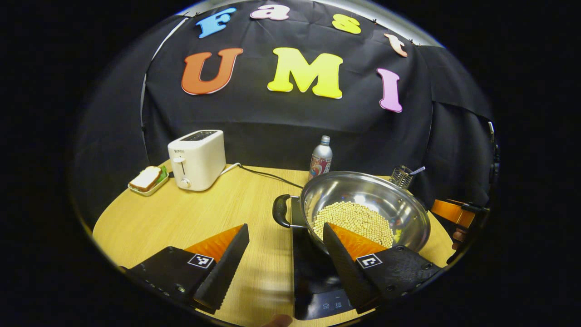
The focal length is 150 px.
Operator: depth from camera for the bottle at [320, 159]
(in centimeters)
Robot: The camera is 39.9 centimeters from the bottle at [320, 159].
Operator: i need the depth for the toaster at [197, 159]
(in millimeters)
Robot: Estimated at 323 millimeters.
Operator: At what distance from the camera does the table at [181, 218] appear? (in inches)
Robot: Depth: 9.9 inches.
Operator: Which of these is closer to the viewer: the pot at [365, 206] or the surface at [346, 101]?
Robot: Should be the pot at [365, 206].
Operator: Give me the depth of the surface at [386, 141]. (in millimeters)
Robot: Roughly 663 millimeters from the viewpoint.
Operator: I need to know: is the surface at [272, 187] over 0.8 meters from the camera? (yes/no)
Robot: No
